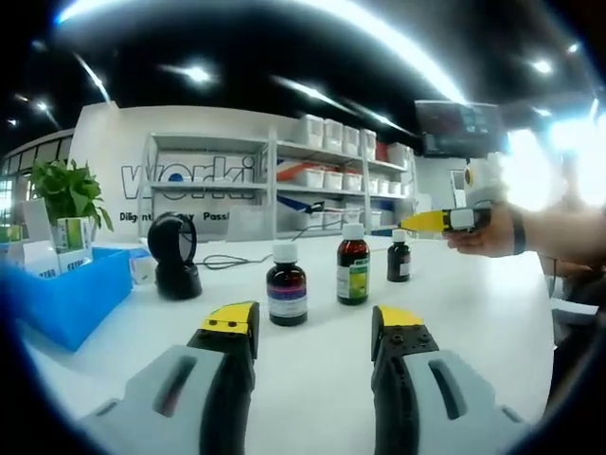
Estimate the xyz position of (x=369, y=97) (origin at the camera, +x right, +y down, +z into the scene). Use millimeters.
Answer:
(930, -1890, 2530)

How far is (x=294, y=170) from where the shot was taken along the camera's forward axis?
254.9 centimetres

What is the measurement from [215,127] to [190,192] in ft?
3.21

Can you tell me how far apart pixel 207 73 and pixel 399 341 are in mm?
2727

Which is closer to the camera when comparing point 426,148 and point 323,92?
point 426,148

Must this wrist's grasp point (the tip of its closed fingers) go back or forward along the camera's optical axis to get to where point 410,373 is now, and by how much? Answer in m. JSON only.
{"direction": "back", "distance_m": 0.077}

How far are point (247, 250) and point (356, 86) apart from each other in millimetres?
2711

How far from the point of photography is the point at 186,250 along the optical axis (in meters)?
0.28

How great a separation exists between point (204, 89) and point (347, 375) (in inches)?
114.20

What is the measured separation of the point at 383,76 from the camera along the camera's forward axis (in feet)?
6.75

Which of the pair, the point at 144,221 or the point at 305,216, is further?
the point at 305,216

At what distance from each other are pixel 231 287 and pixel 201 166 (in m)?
2.25

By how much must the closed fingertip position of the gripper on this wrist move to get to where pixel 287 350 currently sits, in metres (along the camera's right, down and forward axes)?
(-0.018, 0.077, 0.044)

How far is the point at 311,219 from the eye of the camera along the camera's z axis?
2.49 meters

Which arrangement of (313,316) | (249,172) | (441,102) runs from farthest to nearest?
(249,172) > (441,102) > (313,316)

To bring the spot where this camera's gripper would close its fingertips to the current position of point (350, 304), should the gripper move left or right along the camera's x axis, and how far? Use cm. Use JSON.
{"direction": "right", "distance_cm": 6.4}

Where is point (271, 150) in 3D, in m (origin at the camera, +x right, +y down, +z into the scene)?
(-0.419, -0.798, 2.125)

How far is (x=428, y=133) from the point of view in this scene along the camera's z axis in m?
0.90

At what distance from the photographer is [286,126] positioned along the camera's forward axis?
8.808ft

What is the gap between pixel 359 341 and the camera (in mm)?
177

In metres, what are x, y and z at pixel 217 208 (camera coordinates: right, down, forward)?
(-1.047, -0.154, 2.131)

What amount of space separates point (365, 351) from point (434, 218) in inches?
7.05

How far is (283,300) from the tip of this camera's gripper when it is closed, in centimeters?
9.5

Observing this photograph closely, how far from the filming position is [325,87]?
91.67 inches

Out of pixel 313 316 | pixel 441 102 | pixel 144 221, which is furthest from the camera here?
pixel 144 221

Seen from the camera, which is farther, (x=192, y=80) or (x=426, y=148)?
(x=192, y=80)

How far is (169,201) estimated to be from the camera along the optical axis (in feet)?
6.02
